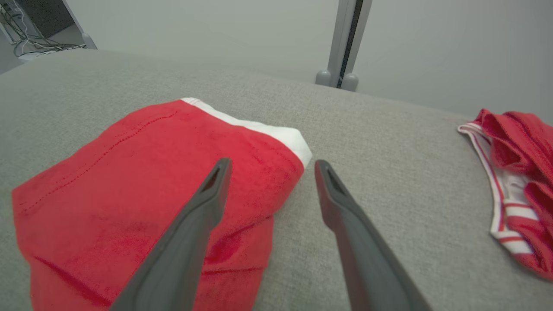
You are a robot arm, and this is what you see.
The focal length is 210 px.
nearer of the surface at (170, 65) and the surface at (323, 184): the surface at (323, 184)
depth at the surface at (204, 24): 60cm
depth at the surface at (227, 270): 11cm
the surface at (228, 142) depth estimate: 14cm
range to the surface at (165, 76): 33cm
